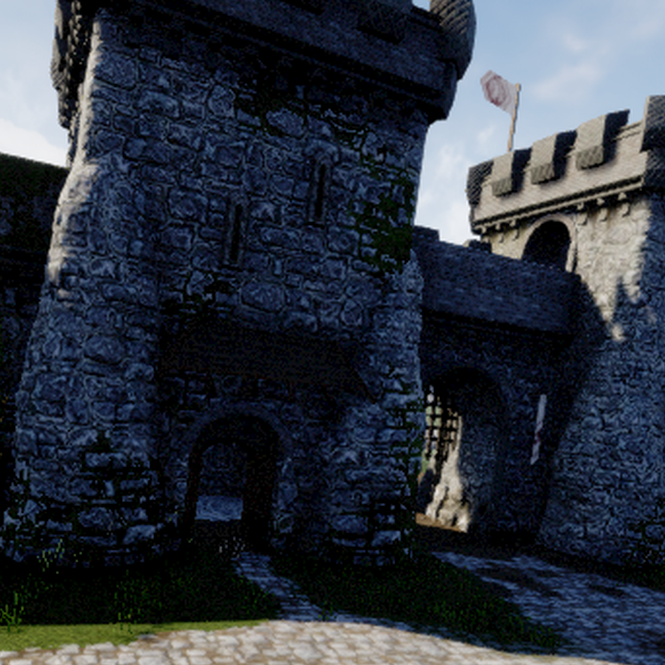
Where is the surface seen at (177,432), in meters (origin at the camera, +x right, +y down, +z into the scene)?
(-4.25, 2.78, 16.54)

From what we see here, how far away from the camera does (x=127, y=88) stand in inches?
640

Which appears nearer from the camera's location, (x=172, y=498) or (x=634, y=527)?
(x=172, y=498)

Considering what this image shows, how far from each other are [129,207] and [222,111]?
3773 mm

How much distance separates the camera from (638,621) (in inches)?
633

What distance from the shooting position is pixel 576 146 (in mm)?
27203

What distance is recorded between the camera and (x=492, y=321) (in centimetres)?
2481

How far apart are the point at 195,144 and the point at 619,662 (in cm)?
1577

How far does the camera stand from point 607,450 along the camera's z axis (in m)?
23.5

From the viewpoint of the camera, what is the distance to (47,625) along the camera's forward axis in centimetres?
1037

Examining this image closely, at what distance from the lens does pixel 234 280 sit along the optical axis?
1737 centimetres

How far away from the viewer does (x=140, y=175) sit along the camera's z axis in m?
16.3

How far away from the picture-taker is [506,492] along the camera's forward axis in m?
25.8

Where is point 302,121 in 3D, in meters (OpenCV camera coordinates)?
(-0.92, -5.85, 18.39)

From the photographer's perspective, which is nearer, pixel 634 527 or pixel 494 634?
pixel 494 634

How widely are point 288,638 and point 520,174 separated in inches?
997

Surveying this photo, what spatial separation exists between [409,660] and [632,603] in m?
10.1

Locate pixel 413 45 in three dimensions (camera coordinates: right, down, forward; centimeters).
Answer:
(228, -824, 1947)

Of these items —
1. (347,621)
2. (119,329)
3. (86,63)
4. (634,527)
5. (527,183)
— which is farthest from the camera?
(527,183)

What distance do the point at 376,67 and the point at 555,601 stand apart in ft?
52.2

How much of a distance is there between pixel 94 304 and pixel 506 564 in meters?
15.3

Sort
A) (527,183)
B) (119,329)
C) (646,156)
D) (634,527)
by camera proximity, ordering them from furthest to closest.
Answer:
(527,183)
(646,156)
(634,527)
(119,329)
